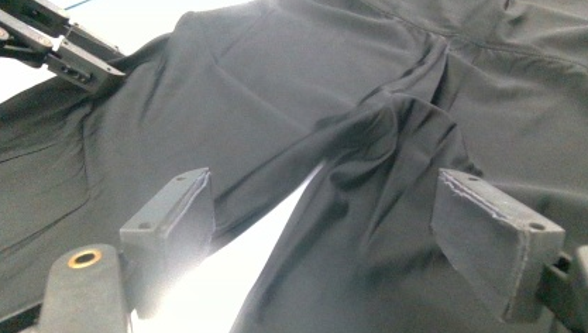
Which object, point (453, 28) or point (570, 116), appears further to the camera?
point (453, 28)

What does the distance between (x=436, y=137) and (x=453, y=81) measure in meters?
0.060

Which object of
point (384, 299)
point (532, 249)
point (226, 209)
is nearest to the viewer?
point (532, 249)

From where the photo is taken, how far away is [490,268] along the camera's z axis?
0.071 meters

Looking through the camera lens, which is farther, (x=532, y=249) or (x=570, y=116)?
(x=570, y=116)

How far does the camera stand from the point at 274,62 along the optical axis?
23.9 centimetres

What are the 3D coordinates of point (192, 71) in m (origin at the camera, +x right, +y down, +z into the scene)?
(-0.079, -0.074, 0.238)

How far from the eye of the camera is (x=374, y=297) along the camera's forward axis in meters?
0.136

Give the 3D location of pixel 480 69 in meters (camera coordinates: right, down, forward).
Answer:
(0.135, -0.070, 0.221)

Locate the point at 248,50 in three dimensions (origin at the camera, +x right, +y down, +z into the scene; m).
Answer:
(-0.037, -0.095, 0.251)

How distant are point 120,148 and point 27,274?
8.1cm

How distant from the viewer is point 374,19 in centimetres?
26.7

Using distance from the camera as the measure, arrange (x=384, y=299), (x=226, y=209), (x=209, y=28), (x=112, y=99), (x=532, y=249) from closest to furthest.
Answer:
1. (x=532, y=249)
2. (x=384, y=299)
3. (x=226, y=209)
4. (x=112, y=99)
5. (x=209, y=28)

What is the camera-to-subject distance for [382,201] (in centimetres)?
16.4

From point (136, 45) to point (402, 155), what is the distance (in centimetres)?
23.8

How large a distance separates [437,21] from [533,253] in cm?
25.4

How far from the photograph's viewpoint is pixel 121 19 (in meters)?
0.293

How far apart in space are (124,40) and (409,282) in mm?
293

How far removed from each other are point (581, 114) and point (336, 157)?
158 mm

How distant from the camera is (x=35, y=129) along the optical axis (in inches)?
8.25

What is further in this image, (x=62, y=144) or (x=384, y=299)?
(x=62, y=144)

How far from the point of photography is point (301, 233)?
15.6cm

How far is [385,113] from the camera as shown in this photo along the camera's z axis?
178 millimetres
